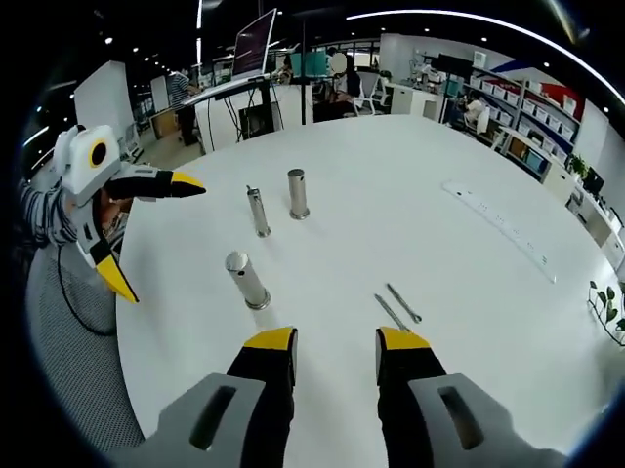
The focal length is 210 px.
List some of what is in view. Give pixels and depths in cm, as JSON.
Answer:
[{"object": "loose cotter pins", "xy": [403, 302], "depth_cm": 18.5}]

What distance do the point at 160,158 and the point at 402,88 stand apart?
405.2 centimetres

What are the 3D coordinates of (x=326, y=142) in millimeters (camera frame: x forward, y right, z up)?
(459, 4, 230)

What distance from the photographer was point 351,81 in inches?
71.25

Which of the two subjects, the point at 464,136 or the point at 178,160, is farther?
the point at 178,160

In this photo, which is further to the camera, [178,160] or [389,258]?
[178,160]

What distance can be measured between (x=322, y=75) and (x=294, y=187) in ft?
5.490

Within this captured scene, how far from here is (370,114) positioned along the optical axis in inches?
84.59

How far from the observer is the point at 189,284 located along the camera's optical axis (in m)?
0.196

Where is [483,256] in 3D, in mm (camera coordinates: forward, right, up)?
(224, 220, -25)

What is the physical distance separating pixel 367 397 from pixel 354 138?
527 millimetres

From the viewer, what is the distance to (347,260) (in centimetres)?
22.4

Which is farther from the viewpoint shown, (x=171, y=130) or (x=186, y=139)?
(x=171, y=130)

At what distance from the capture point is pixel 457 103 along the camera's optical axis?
2.785m

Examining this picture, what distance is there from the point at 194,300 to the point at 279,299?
97mm

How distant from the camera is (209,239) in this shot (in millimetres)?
244

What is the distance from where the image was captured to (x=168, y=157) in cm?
235.4

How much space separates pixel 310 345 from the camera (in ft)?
0.527
